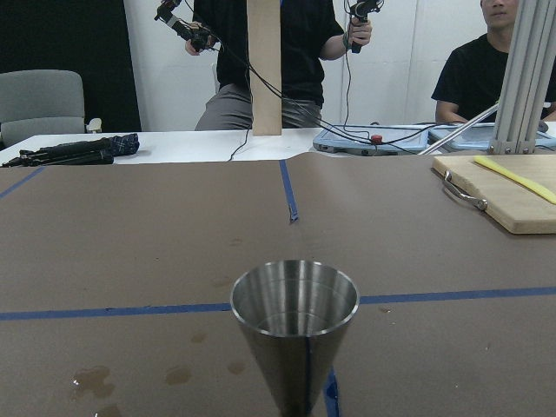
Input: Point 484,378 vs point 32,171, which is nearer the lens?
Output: point 484,378
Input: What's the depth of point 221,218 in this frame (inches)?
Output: 19.2
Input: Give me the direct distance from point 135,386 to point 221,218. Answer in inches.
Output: 9.9
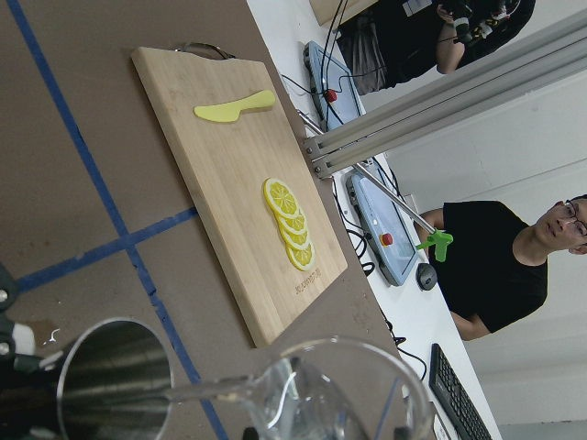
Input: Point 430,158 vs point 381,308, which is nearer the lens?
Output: point 381,308
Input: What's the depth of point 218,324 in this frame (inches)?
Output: 16.4
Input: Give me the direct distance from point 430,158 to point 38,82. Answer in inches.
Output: 93.6
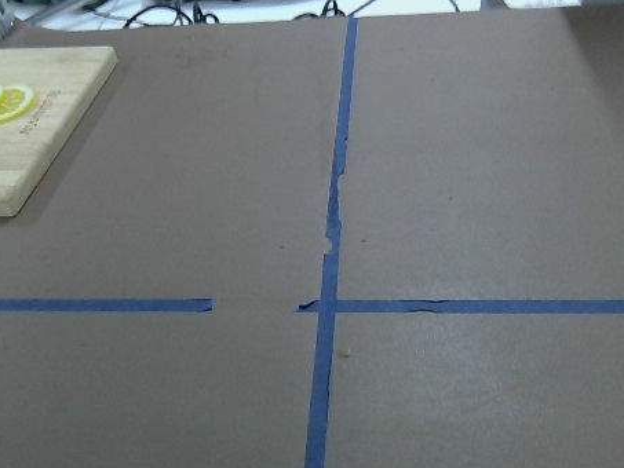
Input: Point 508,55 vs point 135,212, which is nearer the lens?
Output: point 135,212
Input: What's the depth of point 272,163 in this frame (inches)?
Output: 19.7
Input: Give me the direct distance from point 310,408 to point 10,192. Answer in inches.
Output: 11.3
